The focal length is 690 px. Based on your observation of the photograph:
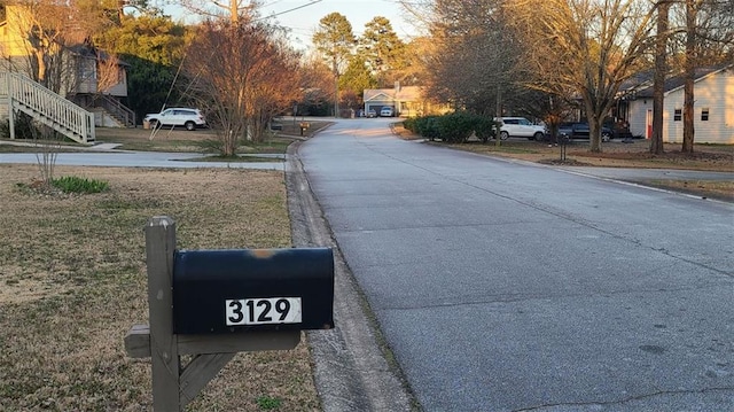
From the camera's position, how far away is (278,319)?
8.23ft

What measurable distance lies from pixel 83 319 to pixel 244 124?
1049 inches

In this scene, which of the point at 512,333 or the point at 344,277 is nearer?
the point at 512,333

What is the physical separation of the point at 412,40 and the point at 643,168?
24383 millimetres

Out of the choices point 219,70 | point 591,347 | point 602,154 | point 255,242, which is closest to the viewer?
point 591,347

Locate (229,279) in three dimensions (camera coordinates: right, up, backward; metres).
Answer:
(-0.49, -0.26, -2.45)

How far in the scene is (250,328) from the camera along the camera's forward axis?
252 centimetres

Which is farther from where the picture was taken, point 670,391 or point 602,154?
point 602,154

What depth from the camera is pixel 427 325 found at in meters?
5.62

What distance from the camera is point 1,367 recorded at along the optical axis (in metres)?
4.29

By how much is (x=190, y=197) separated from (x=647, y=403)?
1042 centimetres

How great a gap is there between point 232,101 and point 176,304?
22185 mm

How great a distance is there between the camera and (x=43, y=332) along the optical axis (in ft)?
16.3

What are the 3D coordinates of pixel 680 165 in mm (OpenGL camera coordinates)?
(11671, 1494, -25734)

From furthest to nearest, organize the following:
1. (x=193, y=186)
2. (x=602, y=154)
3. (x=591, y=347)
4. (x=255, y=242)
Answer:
(x=602, y=154)
(x=193, y=186)
(x=255, y=242)
(x=591, y=347)

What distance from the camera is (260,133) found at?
37.2 m

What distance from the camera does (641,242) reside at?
9109mm

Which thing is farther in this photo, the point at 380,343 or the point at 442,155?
the point at 442,155

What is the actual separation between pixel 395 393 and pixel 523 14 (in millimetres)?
24203

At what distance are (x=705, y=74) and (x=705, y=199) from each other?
32.4 m

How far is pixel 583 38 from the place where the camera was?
85.7ft

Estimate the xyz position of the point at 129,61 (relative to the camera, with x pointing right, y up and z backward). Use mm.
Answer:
(-19150, 11628, -55656)

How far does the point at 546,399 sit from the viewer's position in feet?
13.5
